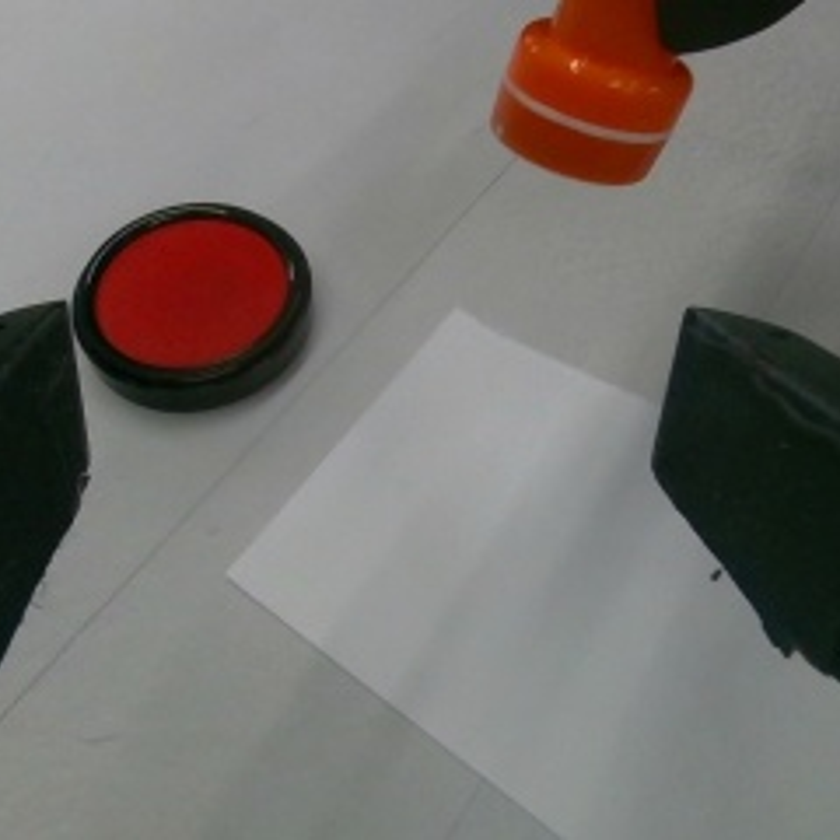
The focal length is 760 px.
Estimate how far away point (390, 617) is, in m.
0.179
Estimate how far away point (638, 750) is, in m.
0.161
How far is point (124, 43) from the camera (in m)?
0.302
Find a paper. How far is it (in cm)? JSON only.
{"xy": [484, 561], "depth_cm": 18.5}
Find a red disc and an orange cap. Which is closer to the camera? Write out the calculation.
Red disc: at (194, 281), depth ≈ 22.1 cm
Orange cap: at (596, 85), depth ≈ 10.2 cm
Comparison: 10.2 < 22.1
Closer to the camera: orange cap
